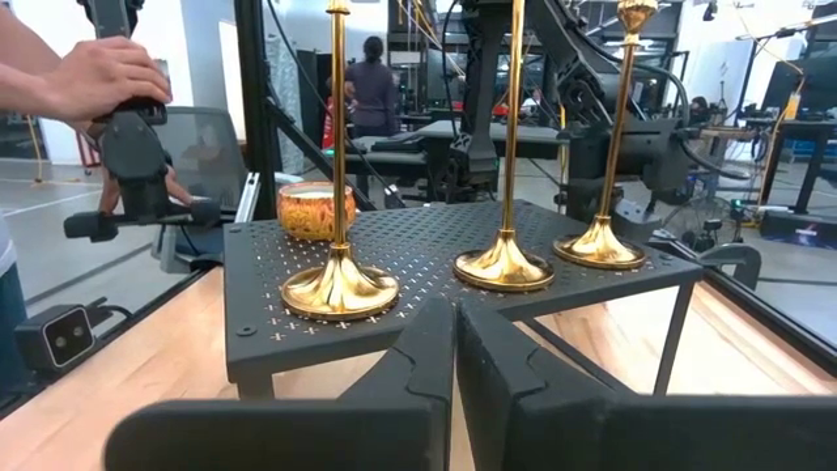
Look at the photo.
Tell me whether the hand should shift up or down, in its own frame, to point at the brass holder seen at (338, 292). Down
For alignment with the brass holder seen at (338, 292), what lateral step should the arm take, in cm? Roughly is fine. Left by 5 cm
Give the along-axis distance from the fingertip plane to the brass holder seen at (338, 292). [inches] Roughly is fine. About 4 in
